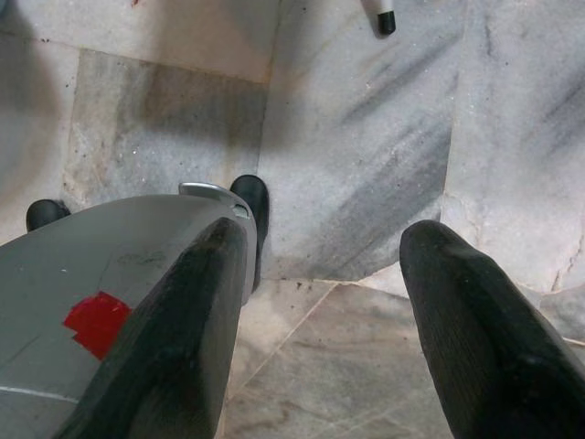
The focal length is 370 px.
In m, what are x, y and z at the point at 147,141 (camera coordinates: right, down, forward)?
(-0.238, -0.121, 0.609)

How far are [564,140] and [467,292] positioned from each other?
0.74 m

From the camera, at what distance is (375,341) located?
25.74 inches

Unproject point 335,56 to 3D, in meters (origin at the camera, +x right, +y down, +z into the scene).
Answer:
(0.072, -0.261, 0.609)

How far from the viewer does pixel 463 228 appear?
64.1 centimetres

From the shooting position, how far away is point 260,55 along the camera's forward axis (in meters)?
0.60

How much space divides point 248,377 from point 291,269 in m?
0.21

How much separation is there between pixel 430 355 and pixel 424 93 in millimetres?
616

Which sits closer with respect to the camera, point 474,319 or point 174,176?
point 474,319

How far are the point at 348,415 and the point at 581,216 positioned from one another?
546mm

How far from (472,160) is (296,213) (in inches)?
12.41

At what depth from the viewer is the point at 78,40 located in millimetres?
599

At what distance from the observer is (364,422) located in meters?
0.66

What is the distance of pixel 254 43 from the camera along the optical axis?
604mm

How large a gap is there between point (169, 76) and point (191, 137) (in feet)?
0.35

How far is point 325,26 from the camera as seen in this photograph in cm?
60.5

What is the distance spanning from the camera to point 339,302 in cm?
64.8

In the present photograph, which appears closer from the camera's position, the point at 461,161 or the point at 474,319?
the point at 474,319

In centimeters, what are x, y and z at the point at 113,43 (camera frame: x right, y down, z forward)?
(-29.1, -27.9, 60.0)

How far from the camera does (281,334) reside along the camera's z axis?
2.131 ft
